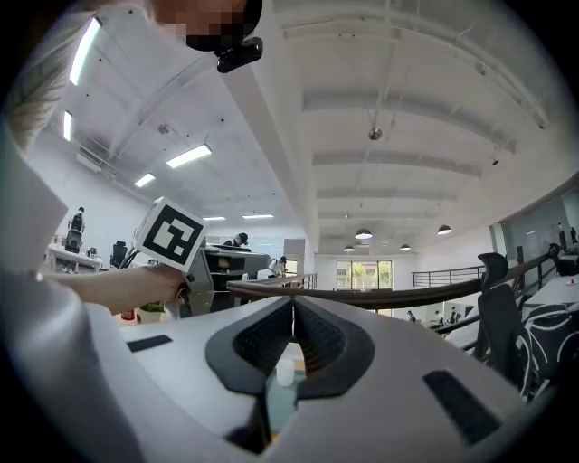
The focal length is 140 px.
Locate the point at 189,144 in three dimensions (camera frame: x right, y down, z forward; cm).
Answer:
(-259.9, -221.3, 266.4)

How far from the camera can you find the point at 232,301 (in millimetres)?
708

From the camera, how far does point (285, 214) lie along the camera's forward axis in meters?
6.221

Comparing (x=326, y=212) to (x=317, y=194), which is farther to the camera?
(x=326, y=212)

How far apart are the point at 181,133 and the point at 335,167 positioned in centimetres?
406.4

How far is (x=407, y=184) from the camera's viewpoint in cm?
362.1

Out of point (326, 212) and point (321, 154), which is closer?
point (321, 154)

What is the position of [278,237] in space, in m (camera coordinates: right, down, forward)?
(-0.613, 0.287, 6.172)

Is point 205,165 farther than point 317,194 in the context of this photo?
No

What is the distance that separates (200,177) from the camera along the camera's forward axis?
4.061 m

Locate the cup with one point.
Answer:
(284, 371)

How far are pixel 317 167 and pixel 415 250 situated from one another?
7.595 m

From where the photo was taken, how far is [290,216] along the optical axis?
616.4 cm

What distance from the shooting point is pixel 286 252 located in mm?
6062

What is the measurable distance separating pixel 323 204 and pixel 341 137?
2993mm

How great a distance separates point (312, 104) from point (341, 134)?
39.99 inches

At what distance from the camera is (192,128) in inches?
88.68

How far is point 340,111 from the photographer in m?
1.867
